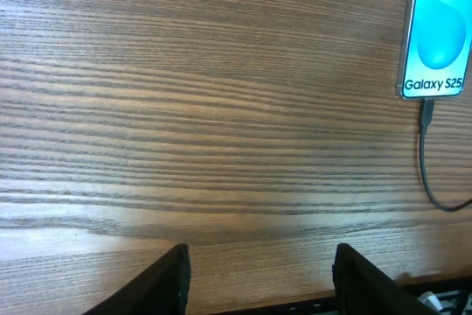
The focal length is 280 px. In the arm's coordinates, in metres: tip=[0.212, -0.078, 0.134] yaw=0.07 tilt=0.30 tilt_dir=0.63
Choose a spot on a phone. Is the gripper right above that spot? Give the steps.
Phone: at (441, 20)
Going straight down, the gripper lands at: (217, 147)
Gap right in the image ≈ 0.195 m
Gap up in the image ≈ 0.104 m
Image right, in the arm's axes = (cos(yaw), sin(yaw)) = (cos(0.07), sin(0.07)) = (0.998, 0.070)
Image up, in the arm's axes = (-sin(yaw), cos(yaw)) = (-0.070, 0.998)
Move = gap right · image right + gap up · image up = 0.195 · (0.998, 0.070) + 0.104 · (-0.070, 0.998) = (0.187, 0.117) m
Goal = tip + move = (0.212, -0.078) + (0.187, 0.117) = (0.399, 0.039) m
Distance to move = √(0.187² + 0.117²) = 0.221 m
Lined up (within 0.02 m)? 0.221 ≥ 0.02, so no
